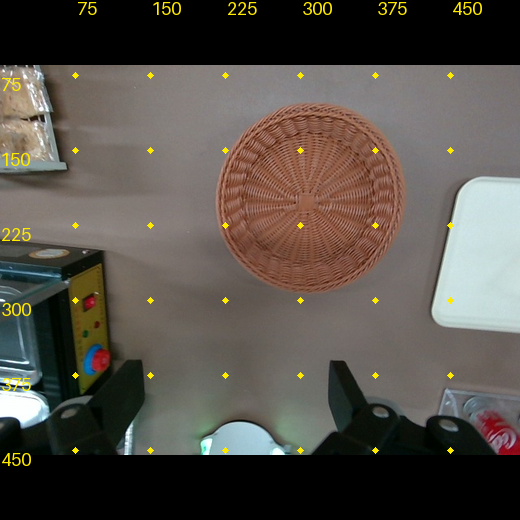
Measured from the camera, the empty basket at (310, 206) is 0.533 m away.
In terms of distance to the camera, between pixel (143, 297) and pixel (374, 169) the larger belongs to pixel (143, 297).
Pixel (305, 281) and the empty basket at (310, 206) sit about 0.127 m from each other.
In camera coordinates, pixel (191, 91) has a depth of 0.514 m.
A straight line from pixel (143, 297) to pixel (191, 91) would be 0.390 m long.
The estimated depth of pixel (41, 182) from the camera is 0.585 m.
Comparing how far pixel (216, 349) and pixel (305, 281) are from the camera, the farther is pixel (216, 349).
